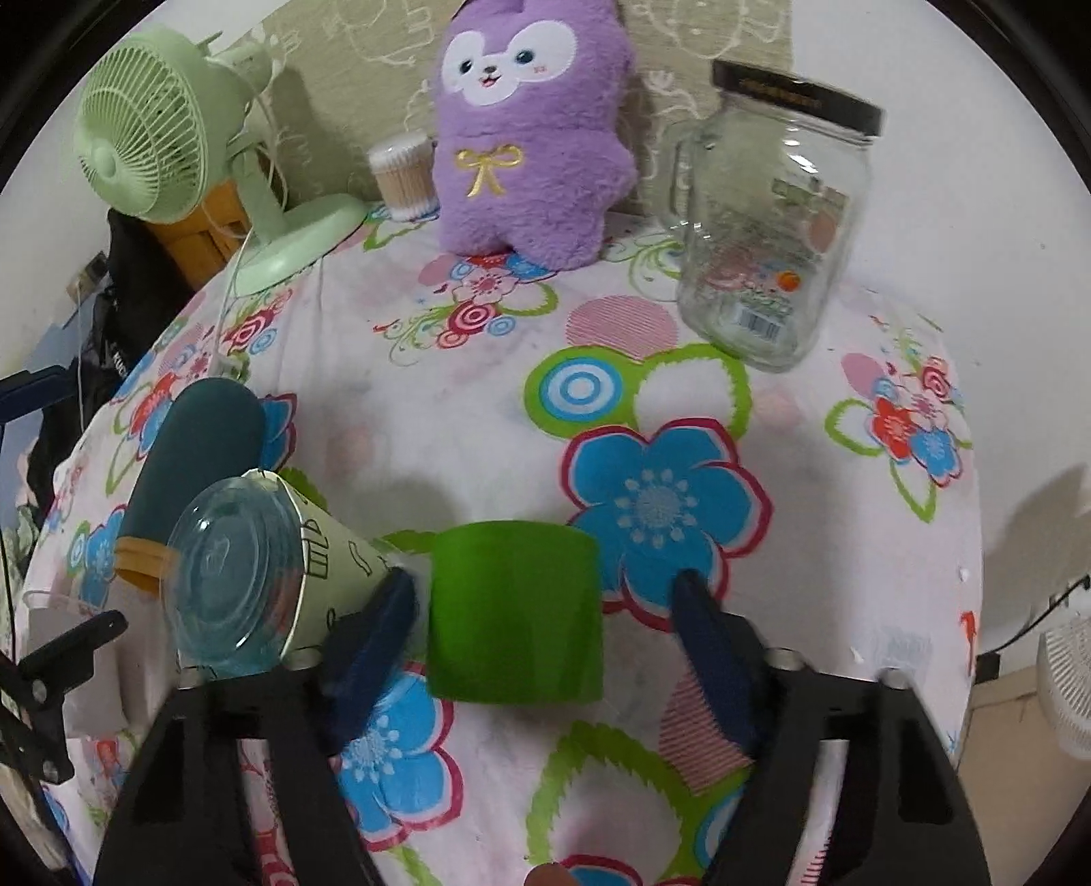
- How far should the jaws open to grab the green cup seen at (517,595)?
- 4.6 cm
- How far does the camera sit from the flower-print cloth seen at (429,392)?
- 20.1 cm
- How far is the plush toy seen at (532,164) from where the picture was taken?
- 18.9 cm
